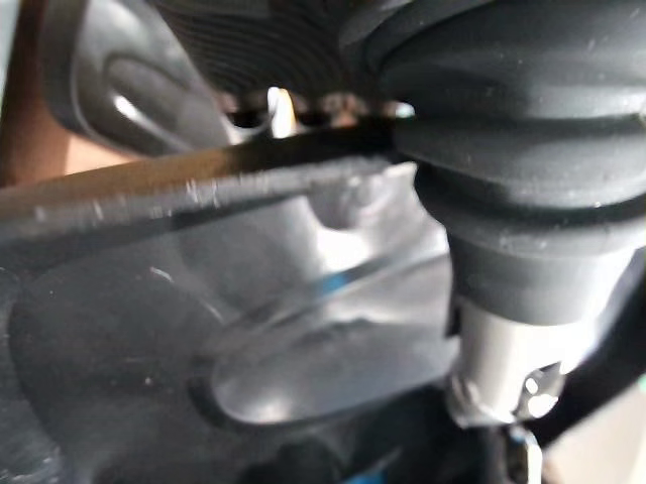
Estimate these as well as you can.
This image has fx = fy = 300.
3D dist the spot at [67, 79] to the spot at [107, 174] - 26.0 cm
distance from camera to the spot at [510, 267] - 7.2 cm
further back: the spot at [19, 331] or the spot at [107, 174] - the spot at [19, 331]
the spot at [552, 396] depth estimate - 12.4 cm
deeper of the spot at [67, 79] and the spot at [553, 281] - the spot at [67, 79]
the spot at [368, 173] camera depth - 8.5 cm
